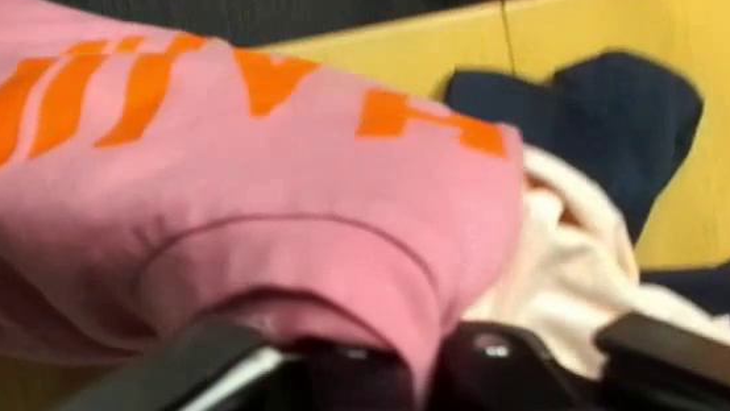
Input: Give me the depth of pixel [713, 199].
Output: 58.5 centimetres
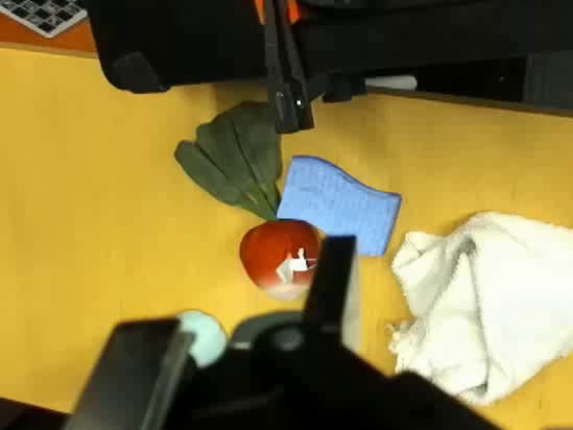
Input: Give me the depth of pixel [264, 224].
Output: 76.2 centimetres
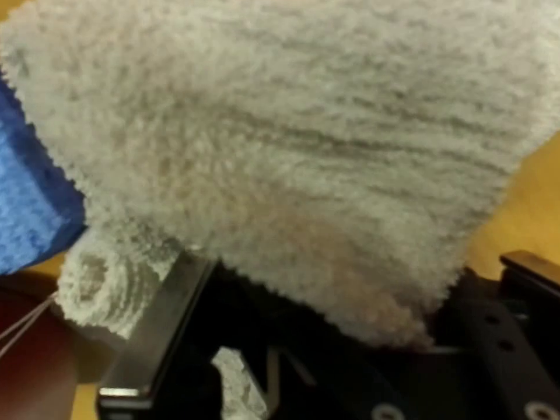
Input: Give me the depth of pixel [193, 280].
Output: 11.0 centimetres
